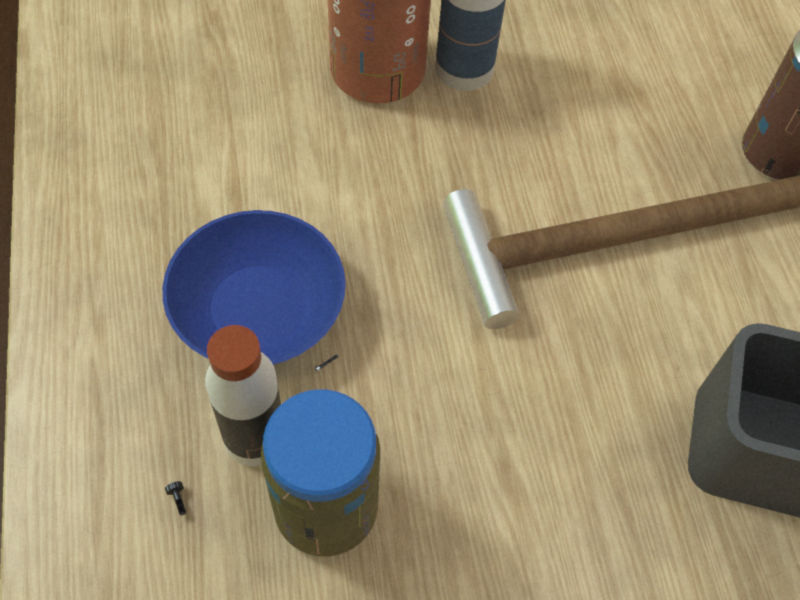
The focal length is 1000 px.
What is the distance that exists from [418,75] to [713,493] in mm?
405

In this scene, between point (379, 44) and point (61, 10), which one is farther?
point (61, 10)

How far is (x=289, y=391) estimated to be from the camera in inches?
27.87

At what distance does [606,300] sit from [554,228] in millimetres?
67

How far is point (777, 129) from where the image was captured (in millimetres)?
772

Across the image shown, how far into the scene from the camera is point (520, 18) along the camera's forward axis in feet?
2.941

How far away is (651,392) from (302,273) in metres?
0.270

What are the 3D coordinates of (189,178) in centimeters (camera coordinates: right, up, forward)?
(-16.8, 9.7, 79.7)

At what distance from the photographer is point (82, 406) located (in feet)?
2.286

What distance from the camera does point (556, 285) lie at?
2.491ft

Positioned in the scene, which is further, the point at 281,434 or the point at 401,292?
the point at 401,292

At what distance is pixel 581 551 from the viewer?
0.658 meters

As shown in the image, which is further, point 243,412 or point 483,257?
point 483,257

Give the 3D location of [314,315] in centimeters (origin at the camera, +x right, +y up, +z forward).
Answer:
(-6.2, -1.1, 72.8)

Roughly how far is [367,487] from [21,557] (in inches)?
9.64

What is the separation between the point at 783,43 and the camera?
892mm

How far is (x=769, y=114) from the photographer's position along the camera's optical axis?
2.539ft
